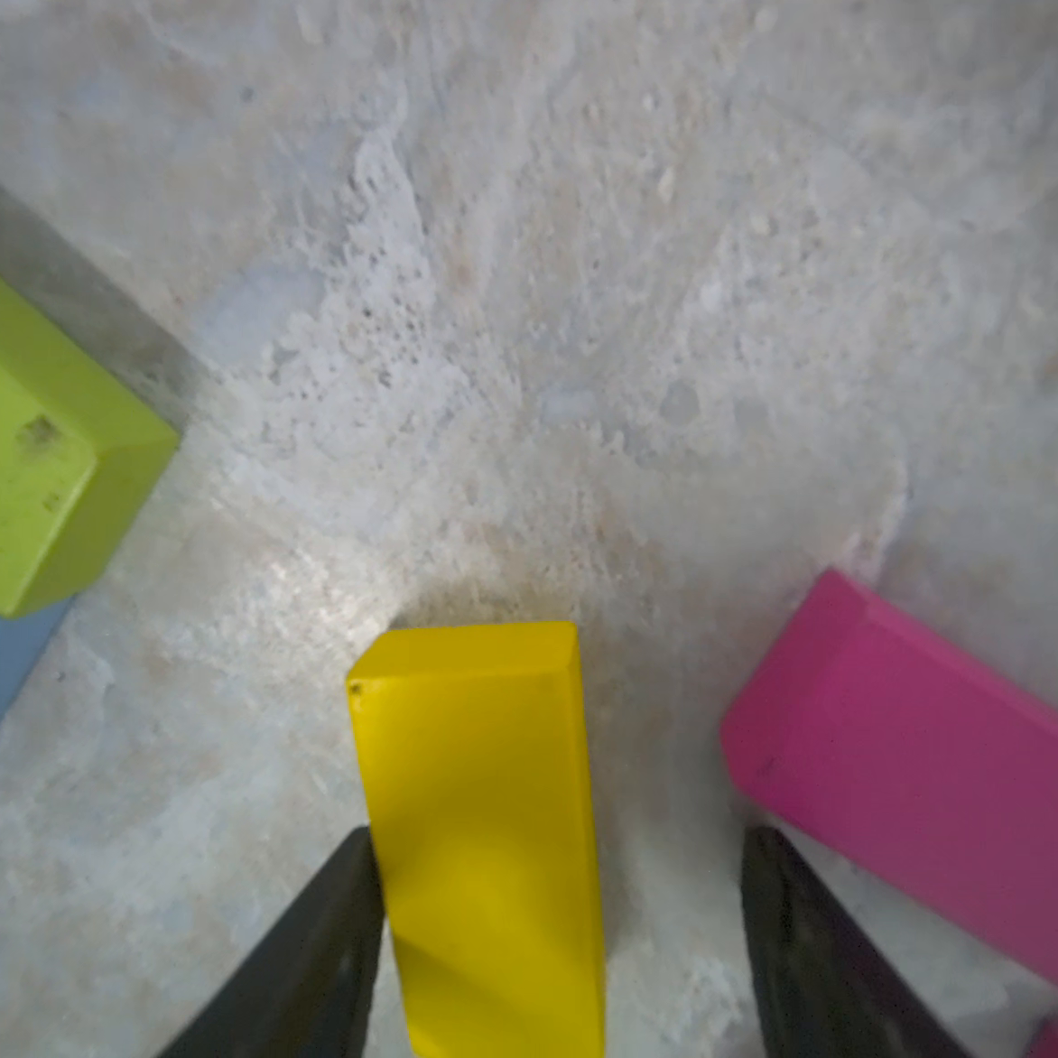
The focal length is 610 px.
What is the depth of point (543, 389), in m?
0.087
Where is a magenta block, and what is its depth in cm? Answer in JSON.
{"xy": [878, 736], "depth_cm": 7.7}
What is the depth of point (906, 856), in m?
0.081
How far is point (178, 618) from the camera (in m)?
0.098
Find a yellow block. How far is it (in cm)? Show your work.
Pixel: (469, 728)
Endpoints: (376, 855), (594, 835)
Apparent size = √((594 − 376)² + (855 − 835)²) = 219 px
Real size ≈ 3.0 cm
Depth = focal length × real size / apparent size = 610 × 3.0 / 219 = 8.4 cm
